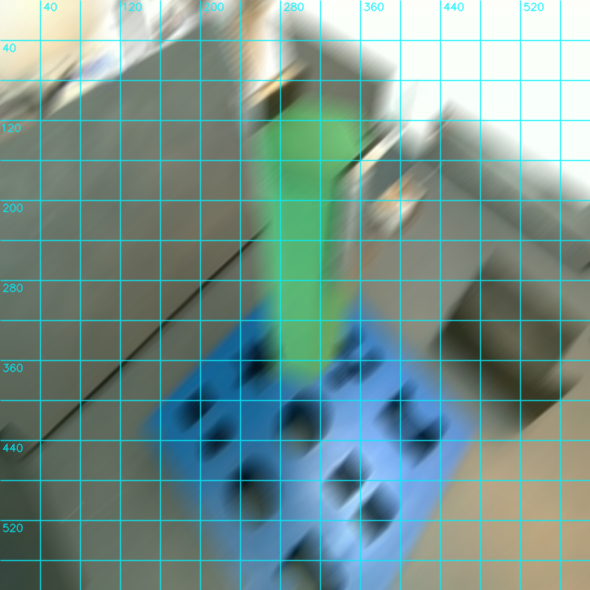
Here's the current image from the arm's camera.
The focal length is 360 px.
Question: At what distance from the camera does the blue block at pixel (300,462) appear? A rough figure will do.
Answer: From the look of it, the blue block at pixel (300,462) is 34 cm from the camera.

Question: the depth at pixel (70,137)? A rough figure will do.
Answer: From where the picture was taken, pixel (70,137) is about 31 cm away.

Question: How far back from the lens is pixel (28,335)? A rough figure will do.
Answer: Measured from the camera, pixel (28,335) is 34 cm away.

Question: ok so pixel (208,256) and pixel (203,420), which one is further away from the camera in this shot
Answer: Looking at pixel (208,256) and pixel (203,420), the one further back is pixel (208,256).

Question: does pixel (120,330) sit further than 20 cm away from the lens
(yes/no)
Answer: Yes

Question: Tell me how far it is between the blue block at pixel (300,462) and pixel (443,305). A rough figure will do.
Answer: Measured point to point, the blue block at pixel (300,462) and pixel (443,305) are 26 cm apart.

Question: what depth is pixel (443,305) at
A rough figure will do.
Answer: Pixel (443,305) appears at a camera distance of 48 cm.

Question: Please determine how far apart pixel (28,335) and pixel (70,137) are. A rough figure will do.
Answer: The Euclidean distance from pixel (28,335) to pixel (70,137) measures 15 cm.

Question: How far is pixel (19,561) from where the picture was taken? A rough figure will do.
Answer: The estimated depth of pixel (19,561) from the camera is 28 cm.

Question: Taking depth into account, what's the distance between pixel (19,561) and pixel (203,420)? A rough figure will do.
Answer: The vector from pixel (19,561) to pixel (203,420) has a length of 16 cm.

